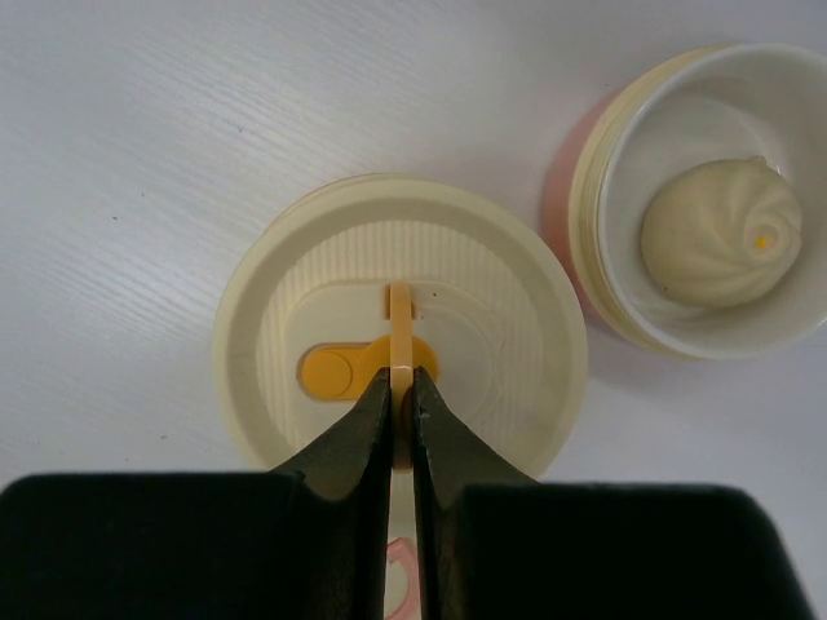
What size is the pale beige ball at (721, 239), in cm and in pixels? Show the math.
Actual size ≈ 5.6 cm
Edge pixels: (714, 162), (728, 307)
Size in pixels = sqrt((728 - 714)^2 + (307 - 162)^2) = 146 px
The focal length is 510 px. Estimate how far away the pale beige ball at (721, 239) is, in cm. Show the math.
Depth = focal length * actual size / size in pixels = 510 * 5.6 / 146 = 19.6 cm
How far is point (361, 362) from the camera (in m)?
0.152
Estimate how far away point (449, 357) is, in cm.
15.2
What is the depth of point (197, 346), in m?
0.225
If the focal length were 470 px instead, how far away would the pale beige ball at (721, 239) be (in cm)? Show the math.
Depth = focal length * actual size / size in pixels = 470 * 5.6 / 146 = 18.0 cm
